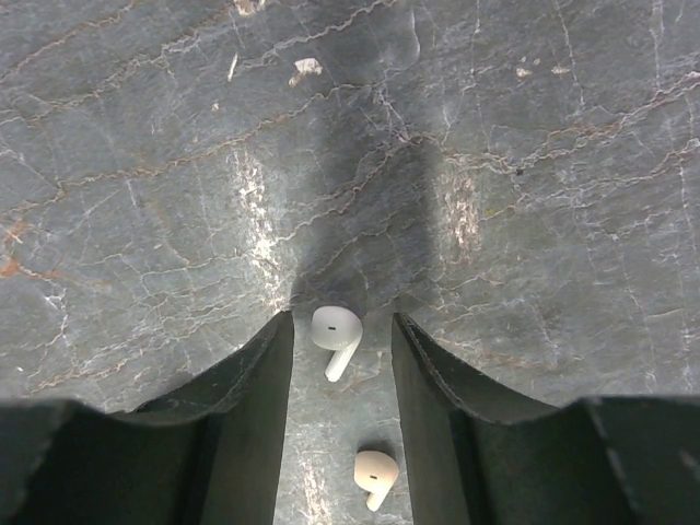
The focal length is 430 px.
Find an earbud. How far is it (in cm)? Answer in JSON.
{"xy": [375, 467], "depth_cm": 16.6}
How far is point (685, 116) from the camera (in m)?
0.127
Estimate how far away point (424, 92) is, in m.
0.130
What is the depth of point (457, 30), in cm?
12.4
